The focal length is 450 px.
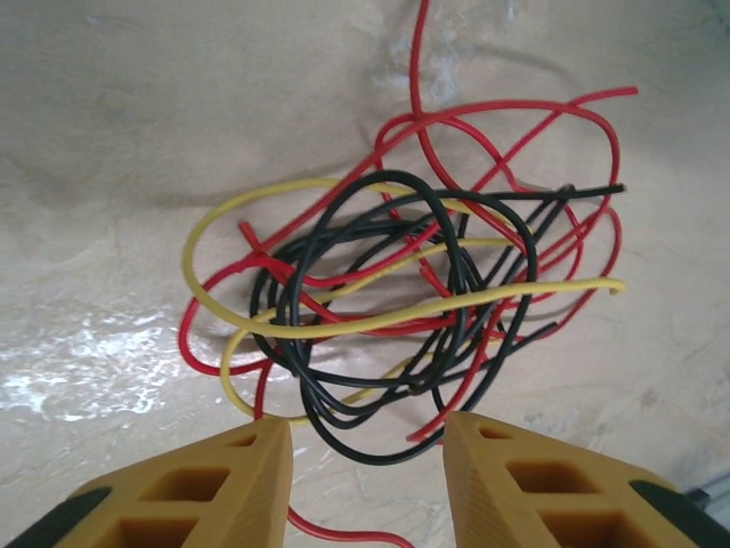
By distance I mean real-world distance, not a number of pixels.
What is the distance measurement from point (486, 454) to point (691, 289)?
1.105 feet

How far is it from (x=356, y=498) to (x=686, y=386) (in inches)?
12.39

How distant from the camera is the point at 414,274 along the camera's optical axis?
19.6 centimetres

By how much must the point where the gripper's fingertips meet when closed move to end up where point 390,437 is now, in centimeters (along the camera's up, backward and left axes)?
(-4.8, -12.6, -1.4)

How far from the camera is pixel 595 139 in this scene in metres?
0.23

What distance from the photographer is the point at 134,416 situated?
0.509 ft

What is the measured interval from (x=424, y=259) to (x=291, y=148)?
0.07 metres

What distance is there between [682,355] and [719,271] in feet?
0.23

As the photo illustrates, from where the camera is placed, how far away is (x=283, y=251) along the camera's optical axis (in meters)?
0.16

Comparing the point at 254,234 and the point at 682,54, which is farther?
the point at 682,54

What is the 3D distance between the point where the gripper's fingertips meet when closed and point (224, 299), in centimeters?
8.4

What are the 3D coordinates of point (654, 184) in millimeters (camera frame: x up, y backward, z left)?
(52, -262, -175)

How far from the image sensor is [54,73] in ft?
0.39

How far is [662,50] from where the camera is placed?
23.0 cm

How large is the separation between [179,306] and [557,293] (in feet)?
0.65

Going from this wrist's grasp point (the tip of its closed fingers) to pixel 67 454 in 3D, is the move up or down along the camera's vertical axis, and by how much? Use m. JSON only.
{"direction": "down", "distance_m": 0.028}

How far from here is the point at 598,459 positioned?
70mm

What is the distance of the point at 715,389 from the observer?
1.320 feet

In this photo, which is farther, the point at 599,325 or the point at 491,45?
the point at 599,325

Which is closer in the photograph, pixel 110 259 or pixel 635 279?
pixel 110 259

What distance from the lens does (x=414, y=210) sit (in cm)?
18.4

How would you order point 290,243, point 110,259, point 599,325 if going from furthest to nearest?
point 599,325 → point 290,243 → point 110,259

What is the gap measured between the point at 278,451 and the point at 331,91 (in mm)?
120

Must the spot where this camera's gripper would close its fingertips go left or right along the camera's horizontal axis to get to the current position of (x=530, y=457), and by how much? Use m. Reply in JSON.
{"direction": "right", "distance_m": 0.027}

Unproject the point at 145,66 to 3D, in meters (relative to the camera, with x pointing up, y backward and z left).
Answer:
(0.059, -0.127, 0.062)

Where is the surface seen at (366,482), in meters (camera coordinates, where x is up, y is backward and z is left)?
(-0.105, -0.221, -0.003)

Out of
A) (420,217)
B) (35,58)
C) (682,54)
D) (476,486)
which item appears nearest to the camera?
(476,486)
